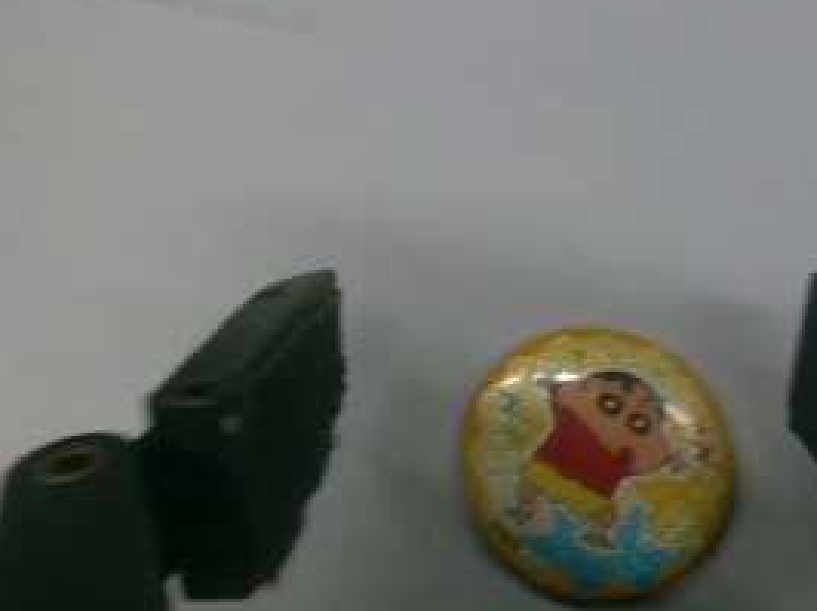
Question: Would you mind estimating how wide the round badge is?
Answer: 4.5 centimetres

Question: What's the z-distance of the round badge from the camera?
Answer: 10.8 centimetres

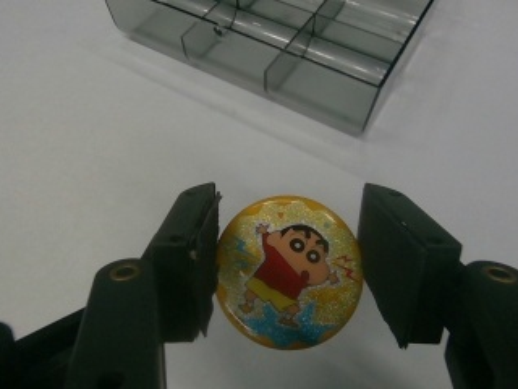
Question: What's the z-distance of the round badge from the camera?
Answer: 8.5 centimetres

